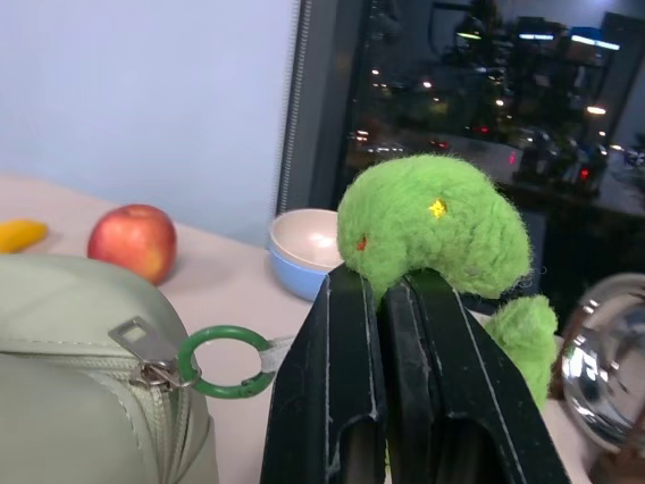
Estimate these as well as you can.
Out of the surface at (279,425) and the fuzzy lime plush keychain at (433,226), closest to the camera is the surface at (279,425).
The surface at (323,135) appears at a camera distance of 78.5 centimetres.
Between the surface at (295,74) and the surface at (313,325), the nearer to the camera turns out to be the surface at (313,325).
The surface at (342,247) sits 9.5 centimetres from the camera.
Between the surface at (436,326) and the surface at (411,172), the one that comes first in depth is the surface at (436,326).
